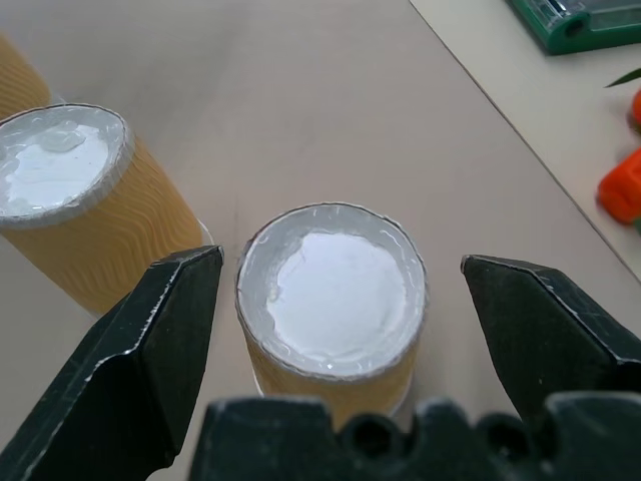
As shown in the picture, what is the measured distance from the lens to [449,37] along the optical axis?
297mm

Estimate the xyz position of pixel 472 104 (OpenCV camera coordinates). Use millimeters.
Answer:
(103, -89, 259)

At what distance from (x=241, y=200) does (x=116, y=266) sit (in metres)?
0.09

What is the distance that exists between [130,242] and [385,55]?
0.23m

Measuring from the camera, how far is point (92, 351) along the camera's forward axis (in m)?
0.06

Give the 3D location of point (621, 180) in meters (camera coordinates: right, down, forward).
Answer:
(0.148, -0.028, 0.189)

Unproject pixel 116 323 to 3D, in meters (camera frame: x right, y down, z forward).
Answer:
(-0.031, 0.013, 0.062)

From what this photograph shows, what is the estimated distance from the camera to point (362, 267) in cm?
10.0

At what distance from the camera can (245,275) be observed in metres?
0.10

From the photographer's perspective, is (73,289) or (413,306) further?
(73,289)

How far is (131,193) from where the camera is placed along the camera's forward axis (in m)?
0.13

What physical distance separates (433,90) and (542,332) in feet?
0.76

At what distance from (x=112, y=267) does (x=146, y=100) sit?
0.17 m

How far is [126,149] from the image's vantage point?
13.2 cm

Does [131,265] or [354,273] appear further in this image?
[131,265]

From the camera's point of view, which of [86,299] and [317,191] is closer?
[86,299]

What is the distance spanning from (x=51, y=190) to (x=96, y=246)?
0.02 metres

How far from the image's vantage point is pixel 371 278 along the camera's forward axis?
0.10 m

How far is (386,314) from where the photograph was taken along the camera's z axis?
9.4cm

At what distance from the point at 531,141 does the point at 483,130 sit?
2.9 centimetres

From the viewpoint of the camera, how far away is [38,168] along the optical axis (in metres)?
0.13

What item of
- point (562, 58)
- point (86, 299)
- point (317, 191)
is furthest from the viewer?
point (562, 58)

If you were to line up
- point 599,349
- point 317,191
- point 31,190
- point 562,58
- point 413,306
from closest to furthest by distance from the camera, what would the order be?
point 599,349, point 413,306, point 31,190, point 317,191, point 562,58
